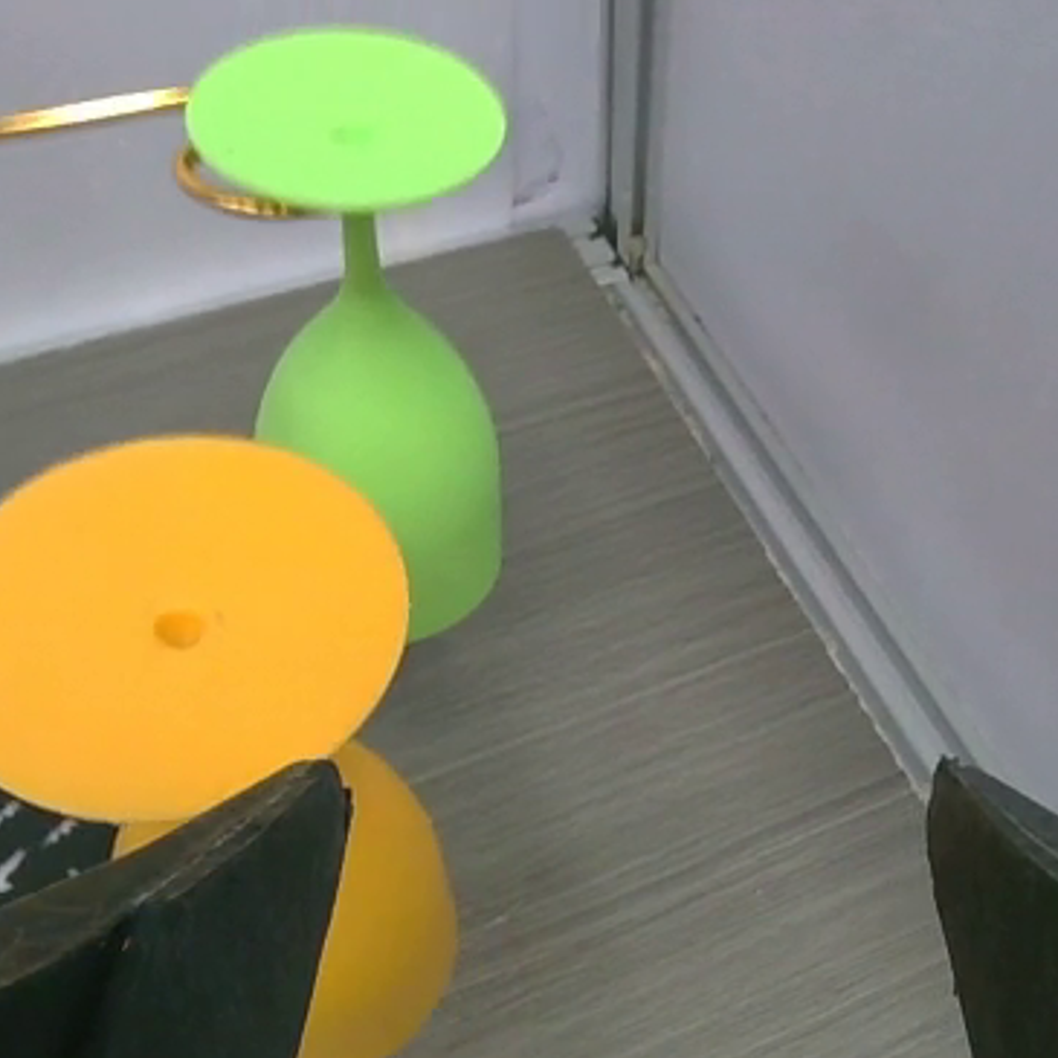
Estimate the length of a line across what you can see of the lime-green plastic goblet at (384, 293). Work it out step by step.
Actual size ~ 18.2 cm
Edge pixels: (325, 30), (458, 619)
Size in the image = sqrt((458 - 325)**2 + (619 - 30)**2) = 604 px
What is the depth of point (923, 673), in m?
0.56
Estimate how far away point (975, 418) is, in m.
0.47
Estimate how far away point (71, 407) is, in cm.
58.9
